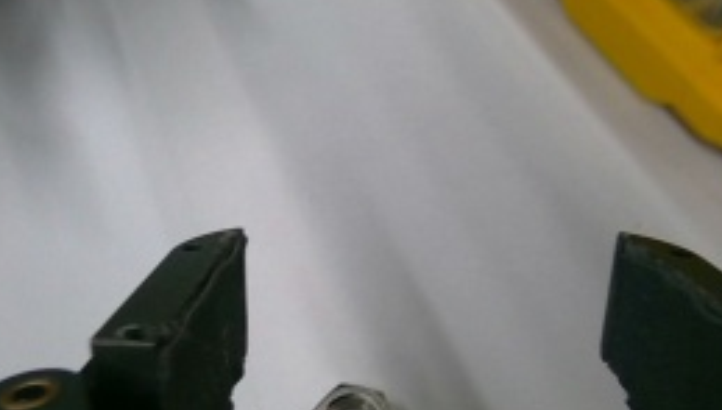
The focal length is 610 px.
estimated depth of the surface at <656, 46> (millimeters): 193
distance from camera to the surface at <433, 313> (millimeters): 181
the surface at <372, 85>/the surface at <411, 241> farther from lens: surface at <372, 85>
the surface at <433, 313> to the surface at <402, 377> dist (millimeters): 21
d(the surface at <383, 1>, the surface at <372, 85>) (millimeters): 44
